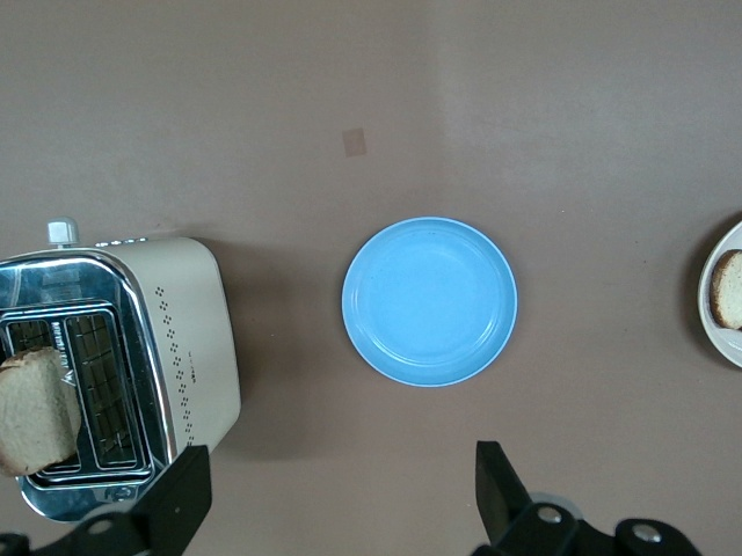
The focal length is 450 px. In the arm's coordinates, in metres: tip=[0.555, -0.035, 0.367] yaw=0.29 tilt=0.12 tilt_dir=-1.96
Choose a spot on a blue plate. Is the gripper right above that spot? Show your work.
Blue plate: at (429, 289)
Where the gripper would land: (390, 278)
Offset right in the image ≈ 0.046 m
Offset up in the image ≈ -0.013 m
Image right, in the arm's axes = (cos(yaw), sin(yaw)) = (cos(0.29), sin(0.29)) = (0.958, 0.286)
Image up, in the arm's axes = (-sin(yaw), cos(yaw)) = (-0.286, 0.958)
Move = offset right * image right + offset up * image up = 0.046 * (0.958, 0.286) + (-0.013) * (-0.286, 0.958) = (0.048, 0.001) m
New position = tip + move = (0.555, -0.035) + (0.048, 0.001) = (0.603, -0.034) m
Length of the move = sqrt(0.048^2 + 0.001^2) = 0.048 m
Lined up (within 0.02 m)? 0.048 >= 0.02, so no
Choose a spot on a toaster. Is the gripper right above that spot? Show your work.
Toaster: at (132, 313)
Where the gripper would land: (390, 278)
Offset right in the image ≈ -0.205 m
Offset up in the image ≈ 0.002 m
Image right, in the arm's axes = (cos(yaw), sin(yaw)) = (cos(0.29), sin(0.29)) = (0.958, 0.286)
Image up, in the arm's axes = (-sin(yaw), cos(yaw)) = (-0.286, 0.958)
Move = offset right * image right + offset up * image up = -0.205 * (0.958, 0.286) + 0.002 * (-0.286, 0.958) = (-0.197, -0.057) m
New position = tip + move = (0.555, -0.035) + (-0.197, -0.057) = (0.358, -0.092) m
Length of the move = sqrt((-0.197)^2 + (-0.057)^2) = 0.205 m
Lined up (within 0.02 m)? 0.205 >= 0.02, so no
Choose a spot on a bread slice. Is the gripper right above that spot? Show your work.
Bread slice: at (39, 410)
Where the gripper would land: (390, 278)
Offset right in the image ≈ -0.290 m
Offset up in the image ≈ -0.080 m
Image right, in the arm's axes = (cos(yaw), sin(yaw)) = (cos(0.29), sin(0.29)) = (0.958, 0.286)
Image up, in the arm's axes = (-sin(yaw), cos(yaw)) = (-0.286, 0.958)
Move = offset right * image right + offset up * image up = -0.290 * (0.958, 0.286) + (-0.080) * (-0.286, 0.958) = (-0.255, -0.160) m
New position = tip + move = (0.555, -0.035) + (-0.255, -0.160) = (0.300, -0.195) m
Length of the move = sqrt((-0.255)^2 + (-0.160)^2) = 0.301 m
Lined up (within 0.02 m)? 0.301 >= 0.02, so no
